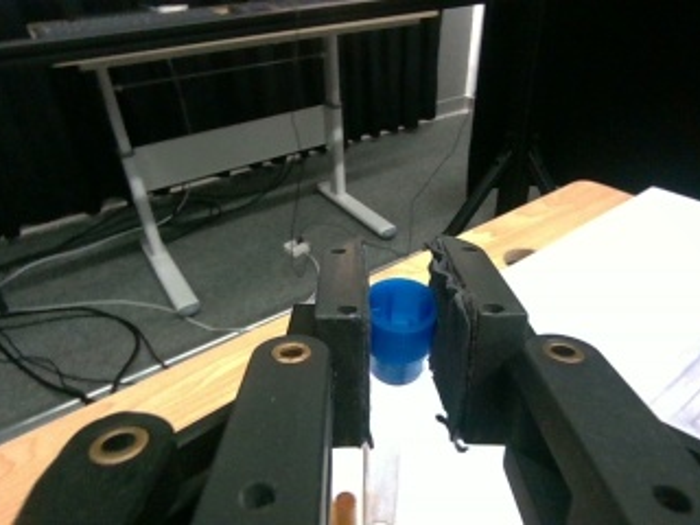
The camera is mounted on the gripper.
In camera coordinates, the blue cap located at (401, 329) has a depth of 9.2 cm.
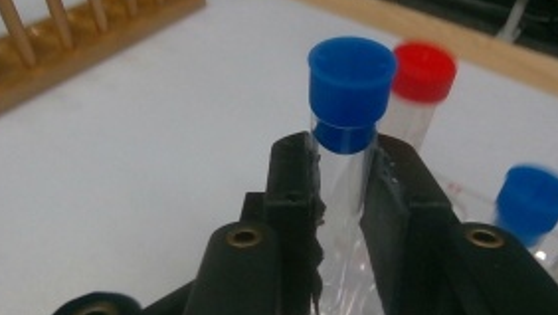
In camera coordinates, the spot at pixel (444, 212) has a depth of 7.3 cm.
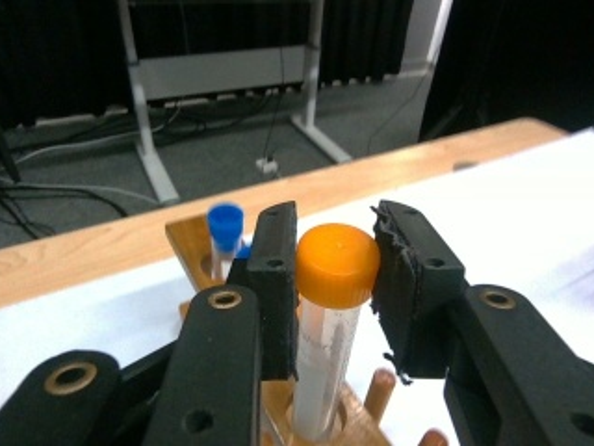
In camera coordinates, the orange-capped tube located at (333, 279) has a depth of 8.5 cm.
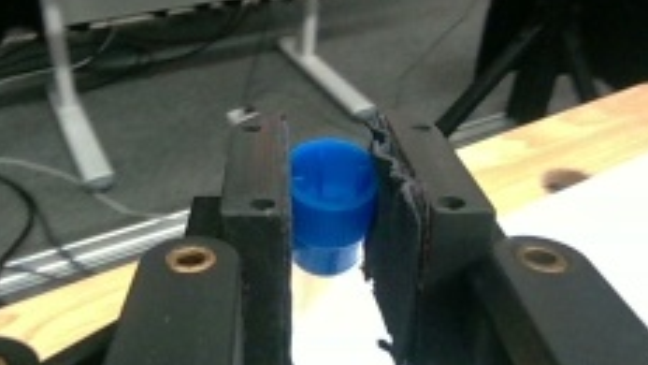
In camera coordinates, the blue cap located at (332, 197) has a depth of 10.0 cm.
